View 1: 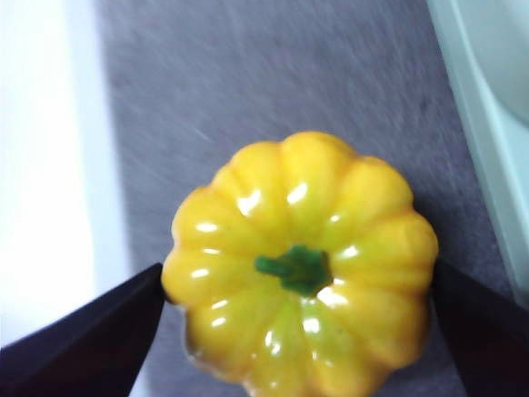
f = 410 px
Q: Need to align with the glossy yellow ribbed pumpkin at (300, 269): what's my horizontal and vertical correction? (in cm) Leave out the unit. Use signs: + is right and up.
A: (0.0, 1.7)
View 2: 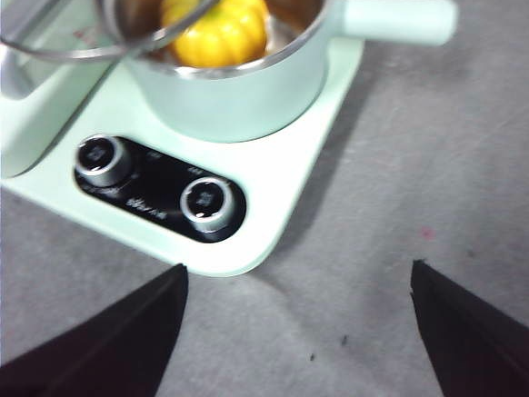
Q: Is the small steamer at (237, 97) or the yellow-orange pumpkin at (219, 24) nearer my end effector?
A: small steamer
